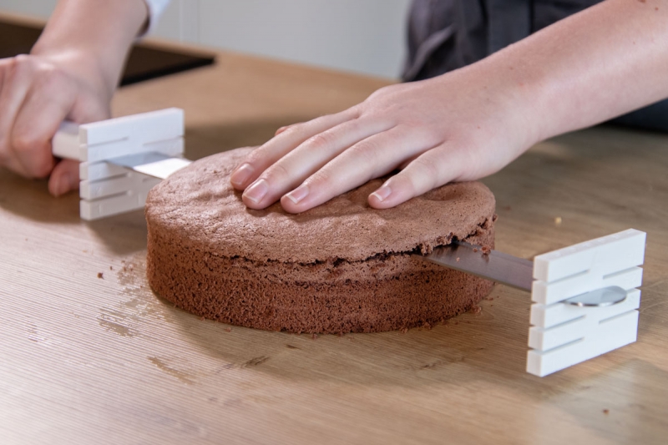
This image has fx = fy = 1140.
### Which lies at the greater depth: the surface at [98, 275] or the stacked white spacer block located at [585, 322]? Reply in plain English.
Of the surface at [98, 275] and the stacked white spacer block located at [585, 322], the one sitting further away is the surface at [98, 275].

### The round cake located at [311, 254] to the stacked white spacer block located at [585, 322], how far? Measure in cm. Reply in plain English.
From the round cake located at [311, 254] to the stacked white spacer block located at [585, 322] it is 15.3 centimetres.

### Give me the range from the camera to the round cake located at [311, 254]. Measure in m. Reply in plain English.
Measured from the camera, the round cake located at [311, 254] is 0.632 metres away.

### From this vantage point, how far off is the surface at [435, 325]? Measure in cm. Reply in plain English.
The estimated depth of the surface at [435, 325] from the camera is 66.8 centimetres.

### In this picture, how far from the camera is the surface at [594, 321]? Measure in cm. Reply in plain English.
The camera is separated from the surface at [594, 321] by 60.9 centimetres.

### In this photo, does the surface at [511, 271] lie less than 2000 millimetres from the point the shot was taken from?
Yes

